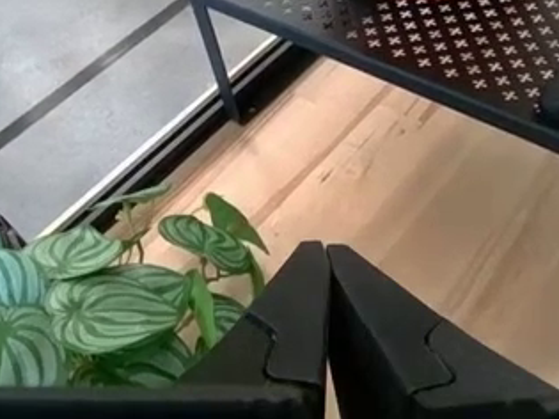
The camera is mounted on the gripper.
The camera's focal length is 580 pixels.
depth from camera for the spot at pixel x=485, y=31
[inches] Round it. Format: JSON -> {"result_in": 12}
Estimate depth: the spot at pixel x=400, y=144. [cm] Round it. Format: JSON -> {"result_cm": 45}
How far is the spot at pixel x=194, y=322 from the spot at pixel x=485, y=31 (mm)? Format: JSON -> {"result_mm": 219}
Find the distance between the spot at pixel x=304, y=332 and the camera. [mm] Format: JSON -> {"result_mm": 71}
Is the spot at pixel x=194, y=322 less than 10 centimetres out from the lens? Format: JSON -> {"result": false}
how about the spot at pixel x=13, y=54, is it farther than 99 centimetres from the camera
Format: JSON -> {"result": true}
